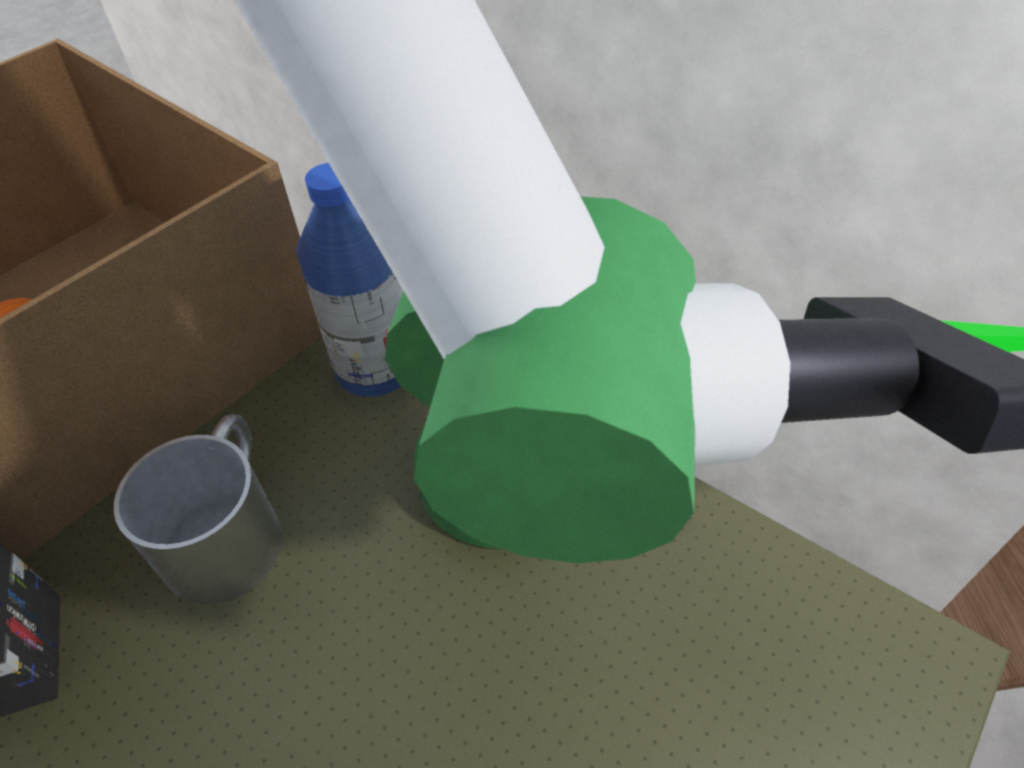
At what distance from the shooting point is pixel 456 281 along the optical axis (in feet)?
0.804

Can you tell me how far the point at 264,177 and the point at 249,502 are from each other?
22.5 cm

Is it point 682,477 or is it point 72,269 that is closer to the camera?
point 682,477

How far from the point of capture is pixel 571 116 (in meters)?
0.684

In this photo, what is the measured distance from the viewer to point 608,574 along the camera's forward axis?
0.517 meters

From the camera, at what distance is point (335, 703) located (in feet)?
1.535

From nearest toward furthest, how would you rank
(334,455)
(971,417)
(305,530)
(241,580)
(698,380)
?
(698,380) < (971,417) < (241,580) < (305,530) < (334,455)

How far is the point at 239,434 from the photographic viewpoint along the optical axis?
0.549 metres

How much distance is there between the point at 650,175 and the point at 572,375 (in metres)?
0.492

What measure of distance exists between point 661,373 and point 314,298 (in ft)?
1.212

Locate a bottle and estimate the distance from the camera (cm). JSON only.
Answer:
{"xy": [348, 287], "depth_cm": 53.0}

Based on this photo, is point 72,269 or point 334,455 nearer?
point 334,455

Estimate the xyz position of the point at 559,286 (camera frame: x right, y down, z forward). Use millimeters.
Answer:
(15, -31, 244)

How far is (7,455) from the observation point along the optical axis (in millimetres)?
488

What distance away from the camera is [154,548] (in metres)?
0.452

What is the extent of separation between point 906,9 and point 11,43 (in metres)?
3.437

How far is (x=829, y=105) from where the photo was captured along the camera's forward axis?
0.536 meters

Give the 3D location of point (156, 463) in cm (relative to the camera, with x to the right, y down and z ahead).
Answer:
(-23.1, 5.2, 50.3)
